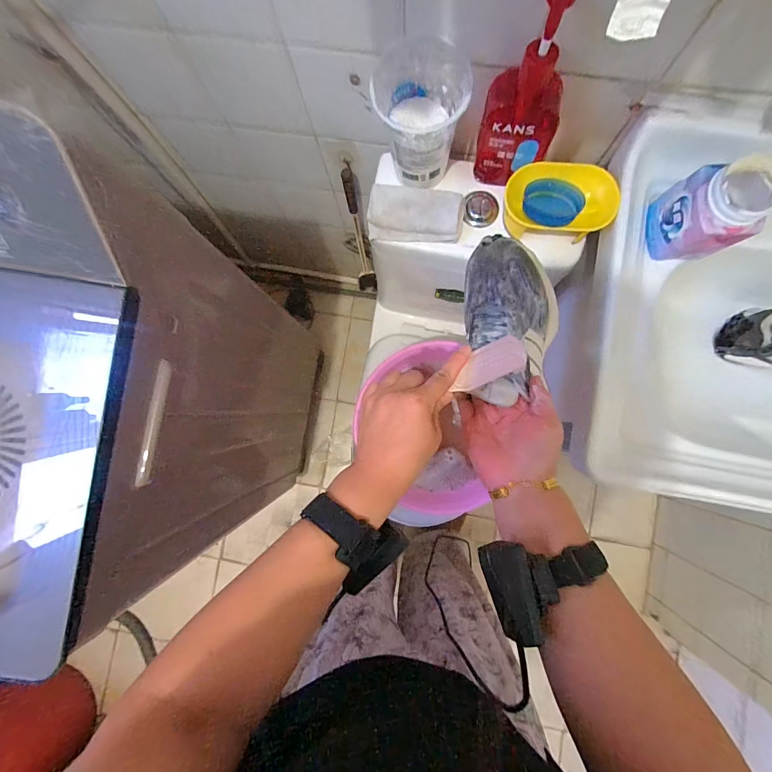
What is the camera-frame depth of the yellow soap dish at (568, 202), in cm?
52.0
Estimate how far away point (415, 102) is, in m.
0.44
